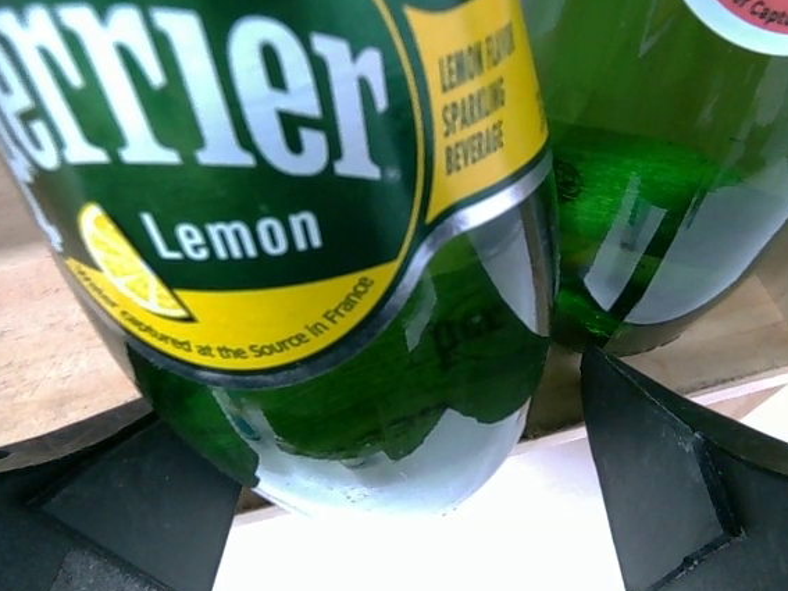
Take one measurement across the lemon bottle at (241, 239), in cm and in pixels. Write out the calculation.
Real size ≈ 6.6 cm
Opposite edges: (47, 239), (551, 239)
Size in pixels = 551 - 47 = 504 px
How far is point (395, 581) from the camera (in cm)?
31.9
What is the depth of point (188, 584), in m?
0.104
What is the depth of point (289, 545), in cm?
33.1
